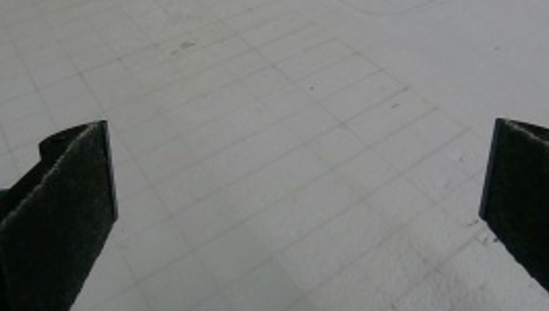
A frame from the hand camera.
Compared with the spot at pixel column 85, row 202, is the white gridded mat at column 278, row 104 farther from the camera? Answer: Yes
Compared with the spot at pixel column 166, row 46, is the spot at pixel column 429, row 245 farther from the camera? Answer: No
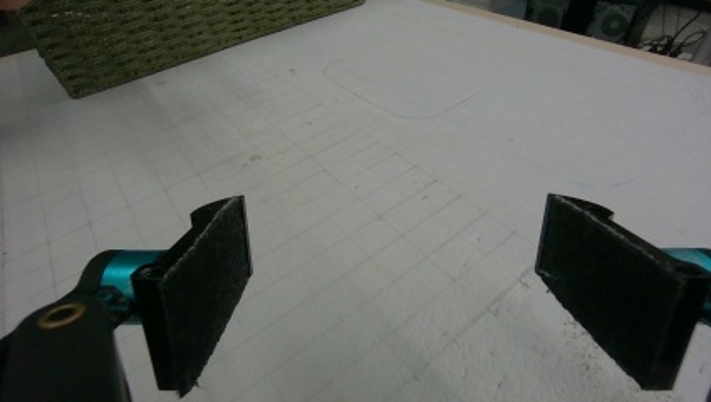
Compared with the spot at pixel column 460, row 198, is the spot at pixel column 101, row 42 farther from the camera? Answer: Yes
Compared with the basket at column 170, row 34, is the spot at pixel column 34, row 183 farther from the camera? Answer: No
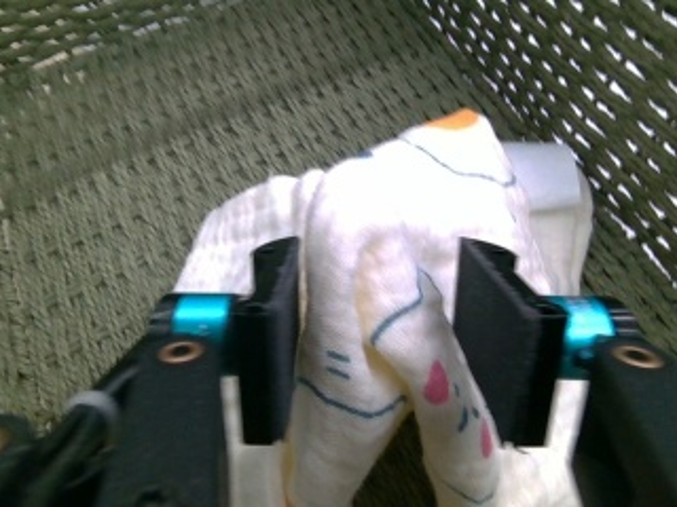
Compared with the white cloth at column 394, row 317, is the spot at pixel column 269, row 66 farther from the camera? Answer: Yes
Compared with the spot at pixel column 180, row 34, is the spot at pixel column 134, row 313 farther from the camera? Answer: No
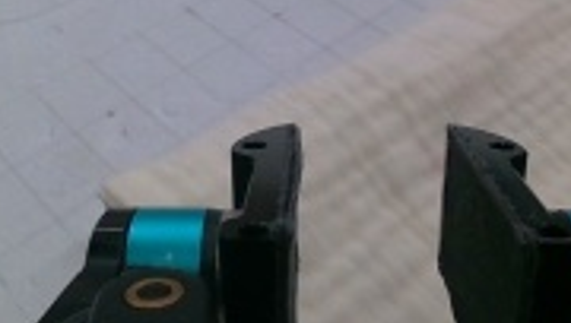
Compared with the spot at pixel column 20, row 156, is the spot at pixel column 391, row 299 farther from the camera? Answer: No
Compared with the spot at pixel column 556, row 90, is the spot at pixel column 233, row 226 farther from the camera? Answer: No
